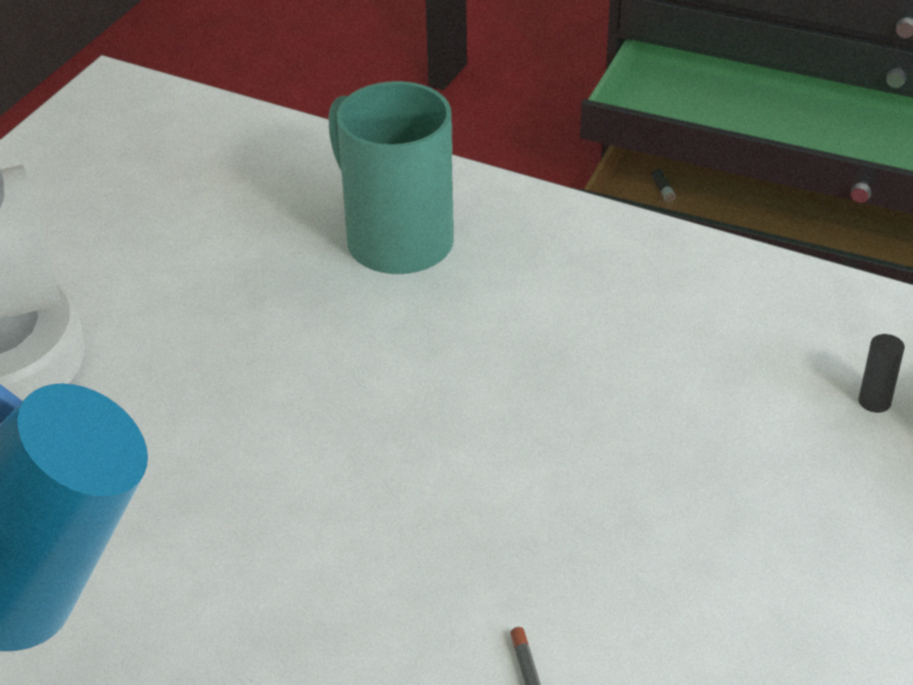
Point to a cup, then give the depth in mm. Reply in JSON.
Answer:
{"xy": [60, 503], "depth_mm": 610}

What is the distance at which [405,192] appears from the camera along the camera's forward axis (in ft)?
3.448

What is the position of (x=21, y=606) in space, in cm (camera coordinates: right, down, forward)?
(-17.5, 10.6, 64.1)

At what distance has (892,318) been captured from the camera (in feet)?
3.466

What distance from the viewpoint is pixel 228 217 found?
114.8cm

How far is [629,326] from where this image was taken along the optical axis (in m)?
1.055

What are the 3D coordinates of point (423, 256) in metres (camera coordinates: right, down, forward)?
(-0.023, -0.059, 1.093)

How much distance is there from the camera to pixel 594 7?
296.8 centimetres

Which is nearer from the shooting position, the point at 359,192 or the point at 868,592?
the point at 868,592

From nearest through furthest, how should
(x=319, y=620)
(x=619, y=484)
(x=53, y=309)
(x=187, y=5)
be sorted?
(x=319, y=620) < (x=619, y=484) < (x=53, y=309) < (x=187, y=5)

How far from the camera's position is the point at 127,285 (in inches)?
43.07

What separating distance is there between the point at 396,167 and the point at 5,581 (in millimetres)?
477

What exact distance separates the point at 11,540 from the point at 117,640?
0.880ft

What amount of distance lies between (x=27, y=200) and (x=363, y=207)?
0.227 meters

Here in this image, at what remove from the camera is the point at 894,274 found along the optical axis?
229.0 centimetres

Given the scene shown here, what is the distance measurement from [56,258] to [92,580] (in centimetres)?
29.6

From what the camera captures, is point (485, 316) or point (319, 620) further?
point (485, 316)

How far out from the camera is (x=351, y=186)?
1.065 m
